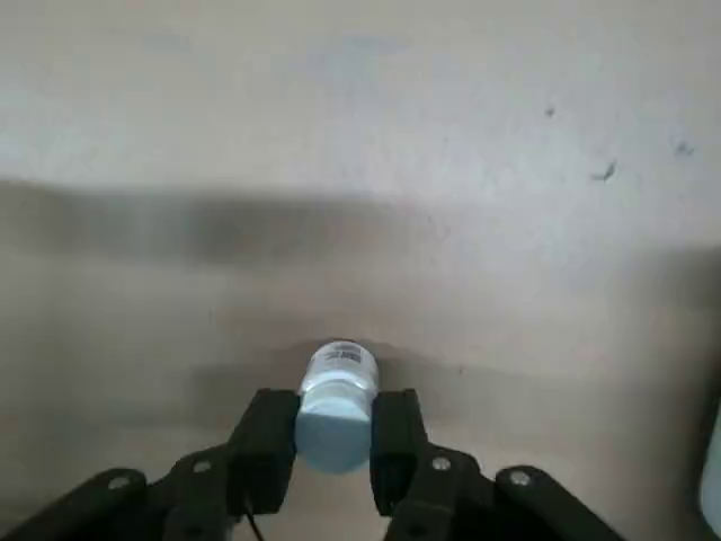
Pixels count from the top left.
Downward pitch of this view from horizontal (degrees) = 81 deg
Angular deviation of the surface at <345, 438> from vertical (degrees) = 85 deg
